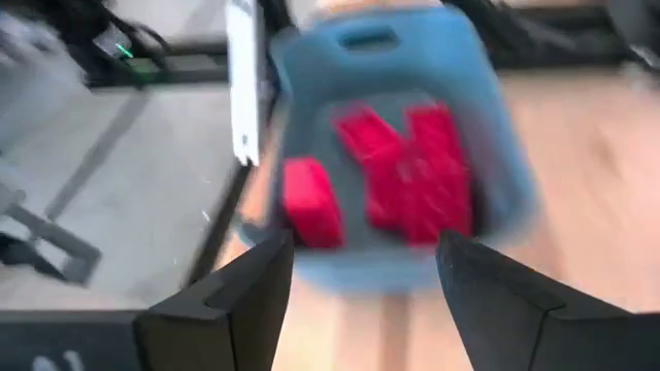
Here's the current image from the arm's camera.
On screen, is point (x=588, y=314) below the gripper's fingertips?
yes
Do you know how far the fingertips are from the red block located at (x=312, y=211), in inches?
3
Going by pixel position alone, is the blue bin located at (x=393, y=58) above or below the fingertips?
above
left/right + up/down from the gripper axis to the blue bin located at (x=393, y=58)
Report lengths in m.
right by 0.04, then up by 0.06
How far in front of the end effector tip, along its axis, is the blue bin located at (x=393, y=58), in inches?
8
